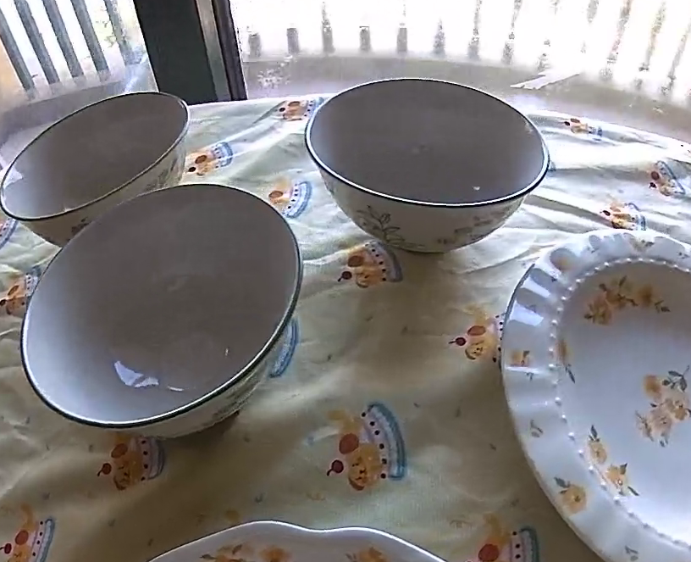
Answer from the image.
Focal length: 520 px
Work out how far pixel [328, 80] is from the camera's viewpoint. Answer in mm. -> ~627 mm
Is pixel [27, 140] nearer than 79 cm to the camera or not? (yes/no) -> no
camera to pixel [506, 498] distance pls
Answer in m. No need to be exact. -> ~0.21 m
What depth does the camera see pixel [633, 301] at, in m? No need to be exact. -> ~0.27 m
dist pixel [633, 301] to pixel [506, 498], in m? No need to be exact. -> ~0.14 m
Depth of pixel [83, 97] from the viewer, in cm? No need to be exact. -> ~199 cm
